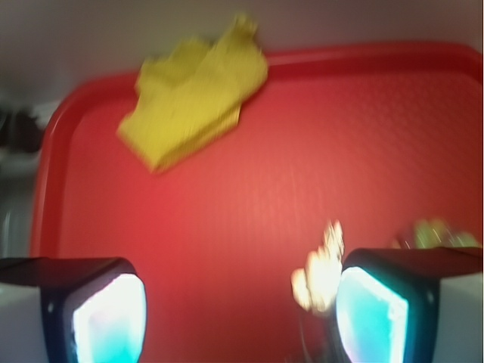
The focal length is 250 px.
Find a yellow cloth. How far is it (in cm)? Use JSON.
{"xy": [192, 92], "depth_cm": 19.4}
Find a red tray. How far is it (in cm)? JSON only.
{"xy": [360, 135], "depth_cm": 18.7}
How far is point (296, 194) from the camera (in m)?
0.185
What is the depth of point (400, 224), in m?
0.170
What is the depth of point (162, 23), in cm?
17.8
